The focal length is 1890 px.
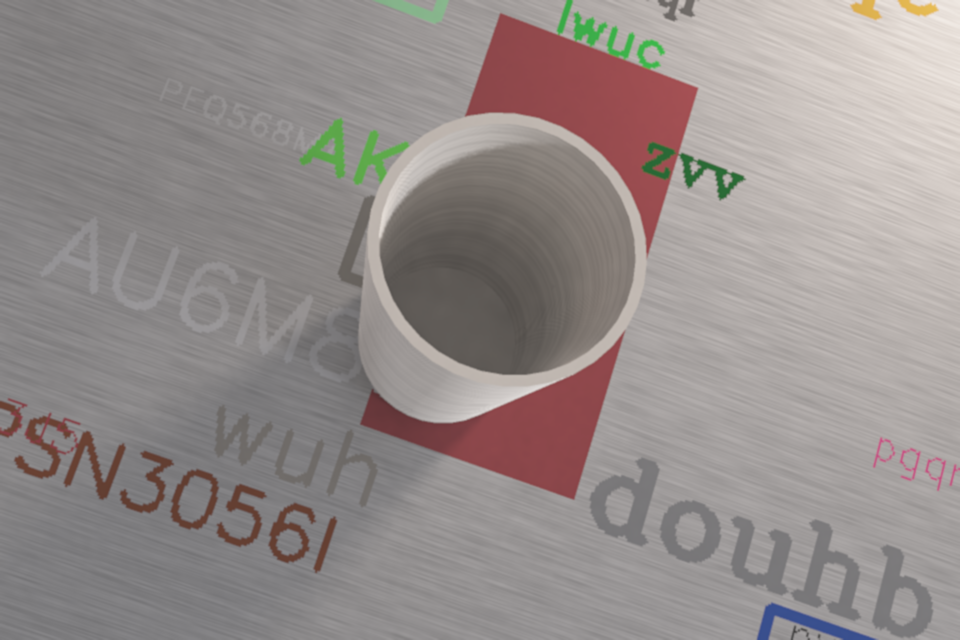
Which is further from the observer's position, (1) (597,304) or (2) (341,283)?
(2) (341,283)

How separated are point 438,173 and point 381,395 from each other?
9.1cm

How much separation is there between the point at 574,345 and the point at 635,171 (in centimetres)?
11.3

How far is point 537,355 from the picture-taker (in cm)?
55.4

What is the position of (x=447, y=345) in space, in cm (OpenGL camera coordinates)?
(-1.0, -0.8, -58.0)

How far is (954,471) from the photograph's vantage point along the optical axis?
606 millimetres

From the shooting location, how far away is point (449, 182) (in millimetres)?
523

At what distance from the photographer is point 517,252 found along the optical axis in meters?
0.559

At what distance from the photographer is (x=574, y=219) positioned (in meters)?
0.521

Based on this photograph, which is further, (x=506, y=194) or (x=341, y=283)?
(x=341, y=283)

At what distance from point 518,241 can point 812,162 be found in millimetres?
124

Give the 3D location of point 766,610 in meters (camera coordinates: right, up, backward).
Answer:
(0.088, -0.090, -0.583)

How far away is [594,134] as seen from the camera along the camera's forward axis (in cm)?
61.1

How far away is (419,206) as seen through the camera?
0.529m

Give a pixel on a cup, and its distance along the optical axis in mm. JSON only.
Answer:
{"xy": [495, 266], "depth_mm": 574}

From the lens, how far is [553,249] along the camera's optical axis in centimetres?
54.1

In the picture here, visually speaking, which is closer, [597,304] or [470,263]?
[597,304]

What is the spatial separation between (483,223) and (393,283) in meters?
0.043
